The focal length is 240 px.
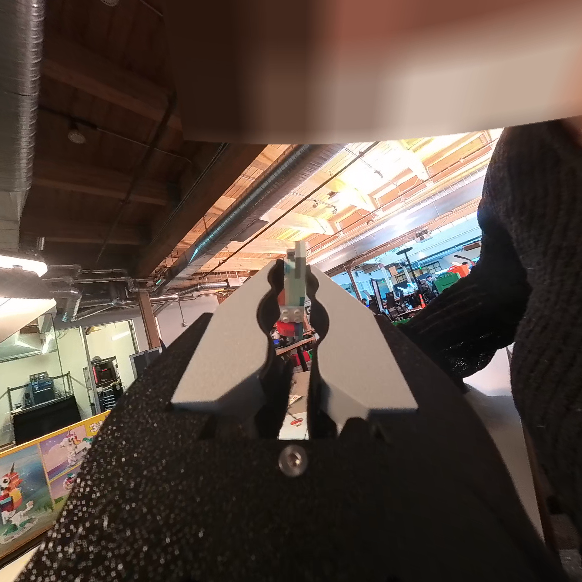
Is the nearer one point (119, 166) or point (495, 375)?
point (495, 375)

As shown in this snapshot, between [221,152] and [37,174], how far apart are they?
1851mm

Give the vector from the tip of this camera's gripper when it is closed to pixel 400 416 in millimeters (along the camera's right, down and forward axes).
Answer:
(28, 47, -90)

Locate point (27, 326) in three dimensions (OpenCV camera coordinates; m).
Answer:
(-5.165, 0.704, 4.785)

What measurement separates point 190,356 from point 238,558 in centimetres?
5.0

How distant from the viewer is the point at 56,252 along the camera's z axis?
12.604 ft

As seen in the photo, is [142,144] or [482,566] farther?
[142,144]

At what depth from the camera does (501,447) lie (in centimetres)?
25.3

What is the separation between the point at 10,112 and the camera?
160.1 cm

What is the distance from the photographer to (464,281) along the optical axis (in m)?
0.367

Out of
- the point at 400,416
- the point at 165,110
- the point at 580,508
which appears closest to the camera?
the point at 400,416

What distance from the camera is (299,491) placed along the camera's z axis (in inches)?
1.79

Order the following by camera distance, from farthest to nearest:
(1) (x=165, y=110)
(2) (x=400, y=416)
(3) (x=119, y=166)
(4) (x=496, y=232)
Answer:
(3) (x=119, y=166) → (1) (x=165, y=110) → (4) (x=496, y=232) → (2) (x=400, y=416)

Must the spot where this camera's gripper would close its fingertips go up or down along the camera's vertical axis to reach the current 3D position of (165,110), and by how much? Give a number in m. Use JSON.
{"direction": "up", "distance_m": 1.646}

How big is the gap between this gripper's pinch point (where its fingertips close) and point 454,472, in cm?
11.9

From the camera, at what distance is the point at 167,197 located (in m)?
3.435

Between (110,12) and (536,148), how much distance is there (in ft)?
9.367

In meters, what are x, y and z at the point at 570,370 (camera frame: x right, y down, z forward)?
(0.186, 0.053, 0.162)

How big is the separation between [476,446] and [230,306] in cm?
8.4

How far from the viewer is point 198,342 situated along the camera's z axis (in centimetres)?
8.1

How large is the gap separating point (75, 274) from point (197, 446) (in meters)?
5.572

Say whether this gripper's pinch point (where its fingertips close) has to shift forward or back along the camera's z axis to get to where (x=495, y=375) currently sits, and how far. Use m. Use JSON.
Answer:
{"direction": "forward", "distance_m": 0.260}

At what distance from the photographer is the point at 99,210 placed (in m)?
3.582

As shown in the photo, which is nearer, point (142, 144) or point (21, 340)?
point (142, 144)

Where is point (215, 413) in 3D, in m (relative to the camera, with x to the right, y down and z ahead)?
(-0.019, 0.031, 0.063)

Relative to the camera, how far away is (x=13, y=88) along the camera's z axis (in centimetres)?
148.2

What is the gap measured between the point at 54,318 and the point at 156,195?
11.037ft
